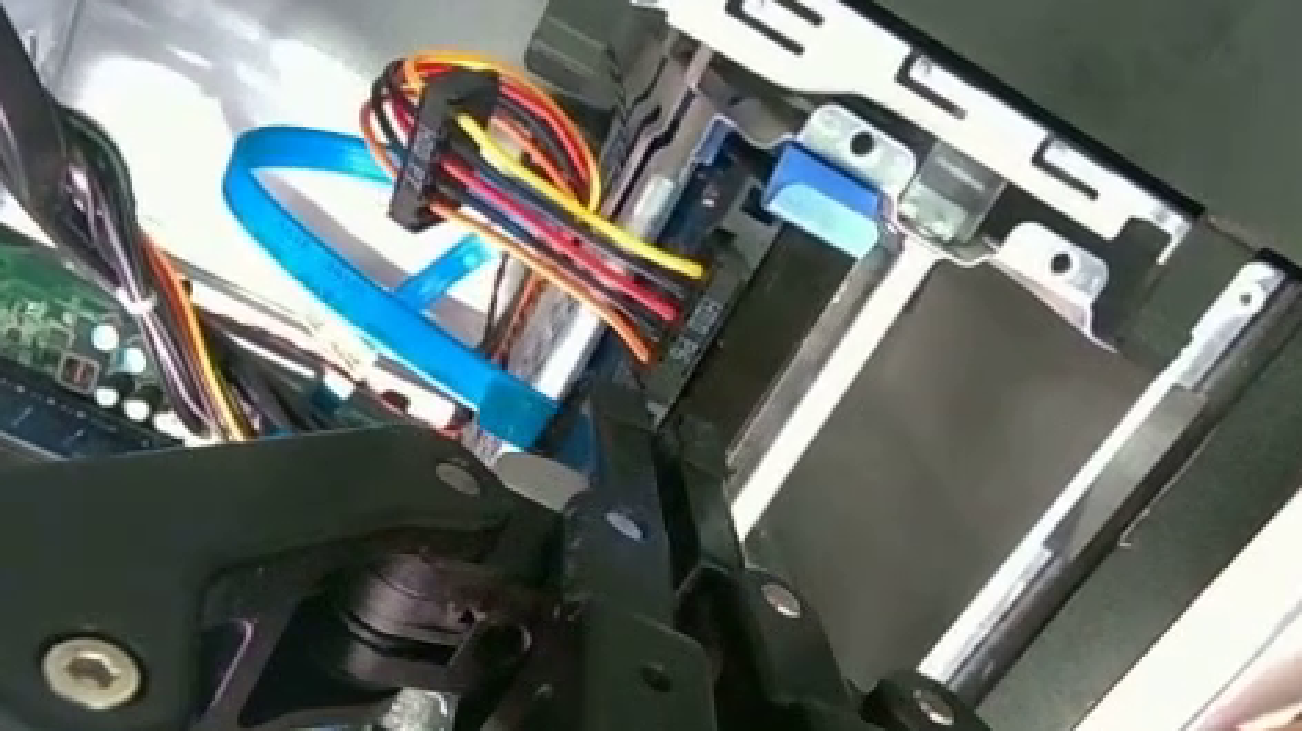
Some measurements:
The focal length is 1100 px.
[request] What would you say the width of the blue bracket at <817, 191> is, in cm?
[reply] 1
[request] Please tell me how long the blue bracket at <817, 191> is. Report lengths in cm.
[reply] 2
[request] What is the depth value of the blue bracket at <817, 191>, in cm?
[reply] 15
